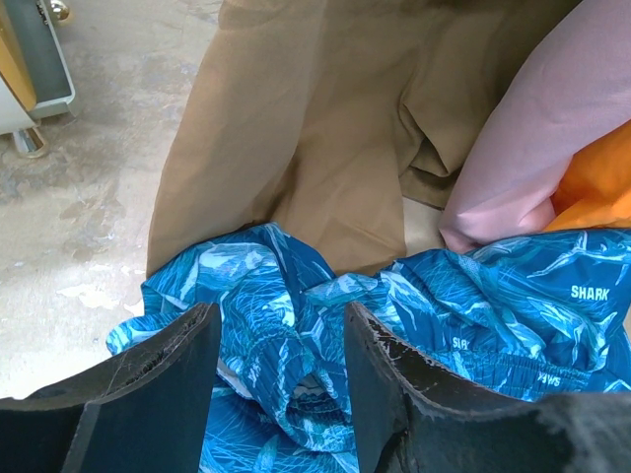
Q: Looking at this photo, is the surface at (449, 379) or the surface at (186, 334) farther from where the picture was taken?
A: The surface at (186, 334)
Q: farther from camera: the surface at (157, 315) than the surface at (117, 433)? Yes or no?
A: Yes
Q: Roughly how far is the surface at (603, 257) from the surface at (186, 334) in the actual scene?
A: About 30.7 cm
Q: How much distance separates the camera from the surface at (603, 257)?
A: About 30.2 cm
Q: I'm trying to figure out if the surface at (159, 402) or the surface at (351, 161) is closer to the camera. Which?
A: The surface at (159, 402)
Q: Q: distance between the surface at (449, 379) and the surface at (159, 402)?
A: About 5.7 cm
